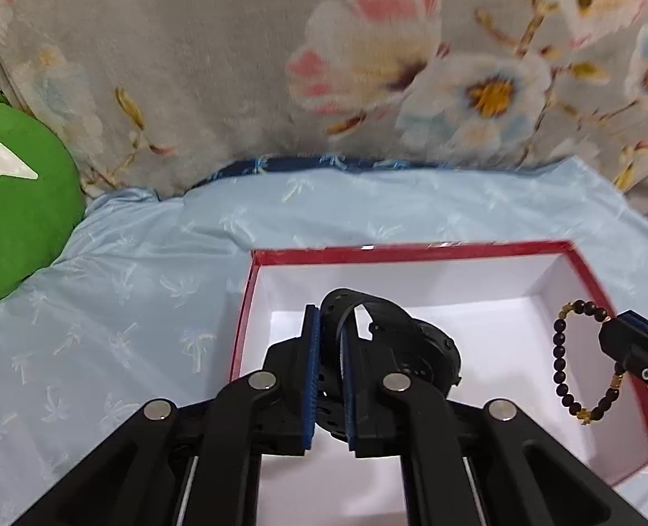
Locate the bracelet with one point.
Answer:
(567, 359)

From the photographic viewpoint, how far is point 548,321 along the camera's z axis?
1.081 ft

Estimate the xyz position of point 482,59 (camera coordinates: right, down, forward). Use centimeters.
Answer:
(18.9, -23.6, 32.0)

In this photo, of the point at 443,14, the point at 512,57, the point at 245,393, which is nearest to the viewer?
the point at 245,393

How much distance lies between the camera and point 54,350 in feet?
1.00

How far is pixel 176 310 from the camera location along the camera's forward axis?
14.09 inches

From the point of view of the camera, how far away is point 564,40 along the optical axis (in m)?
0.28

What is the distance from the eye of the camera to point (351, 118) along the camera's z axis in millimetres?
405

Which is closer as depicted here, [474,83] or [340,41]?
[340,41]

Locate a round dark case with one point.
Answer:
(408, 354)

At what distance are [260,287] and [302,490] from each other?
182mm

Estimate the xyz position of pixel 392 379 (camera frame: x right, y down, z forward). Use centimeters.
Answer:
(1.6, 2.8, 7.6)

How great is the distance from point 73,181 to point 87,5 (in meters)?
0.29

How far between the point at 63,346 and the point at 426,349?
0.40m

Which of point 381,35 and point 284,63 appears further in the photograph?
point 284,63

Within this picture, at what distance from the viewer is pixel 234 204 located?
0.42 meters

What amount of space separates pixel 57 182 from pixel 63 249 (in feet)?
0.35

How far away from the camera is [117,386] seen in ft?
0.94

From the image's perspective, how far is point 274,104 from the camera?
15.15 inches
